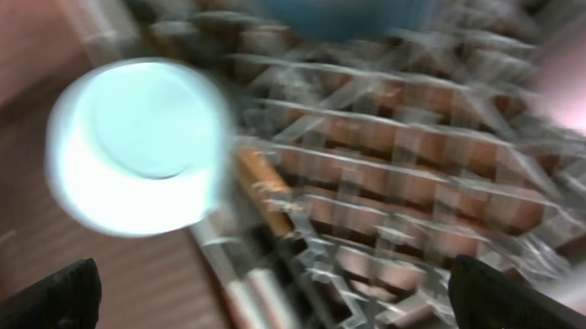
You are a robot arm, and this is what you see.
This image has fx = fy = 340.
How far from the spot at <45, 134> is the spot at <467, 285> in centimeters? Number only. 47.4
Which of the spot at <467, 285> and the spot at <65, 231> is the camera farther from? spot at <65, 231>
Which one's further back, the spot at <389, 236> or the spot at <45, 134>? spot at <45, 134>
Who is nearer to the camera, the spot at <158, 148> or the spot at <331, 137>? spot at <158, 148>
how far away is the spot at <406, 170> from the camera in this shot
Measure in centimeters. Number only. 29.4
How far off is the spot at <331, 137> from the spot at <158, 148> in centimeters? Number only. 15.7
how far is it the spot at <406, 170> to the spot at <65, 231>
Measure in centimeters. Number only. 38.8
